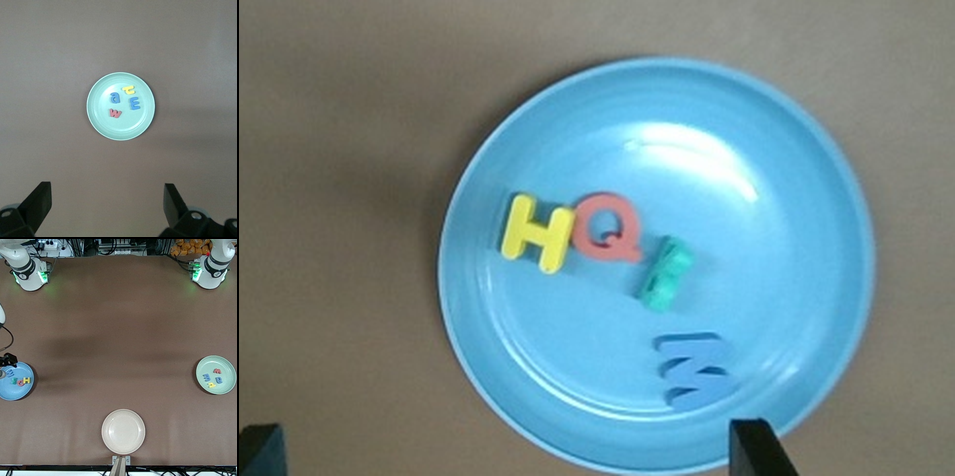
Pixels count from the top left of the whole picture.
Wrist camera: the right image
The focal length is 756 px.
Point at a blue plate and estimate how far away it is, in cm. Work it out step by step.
Position in the image: (769, 193)
Edge pixels: (438, 268), (874, 268)
Apparent size = 874 - 438 = 436 px
Physical size: about 19.7 cm
Depth = focal length * physical size / apparent size = 756 * 19.7 / 436 = 34.2 cm
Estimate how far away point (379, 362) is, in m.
0.373
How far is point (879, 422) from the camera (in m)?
0.377
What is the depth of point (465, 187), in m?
0.337
